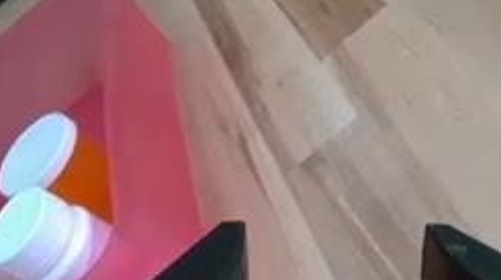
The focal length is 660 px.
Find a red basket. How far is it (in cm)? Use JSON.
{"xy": [76, 62], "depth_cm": 45.4}
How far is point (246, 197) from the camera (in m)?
0.31
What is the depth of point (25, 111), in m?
0.47
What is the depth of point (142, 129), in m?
0.32
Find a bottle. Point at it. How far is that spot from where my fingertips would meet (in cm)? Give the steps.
Where the fingertips would meet: pixel (344, 244), depth ≈ 10.9 cm
Bottle: pixel (50, 236), depth ≈ 26.8 cm
Ahead = object depth − fingertip depth = 26.8 − 10.9 = 15.9 cm
Right of the fingertips ≈ -10.4 cm
Down from the fingertips ≈ 2.4 cm
Total distance = √(ahead² + right² + down²) = √(15.9² + (-10.4)² + 2.4²) = 19.2 cm
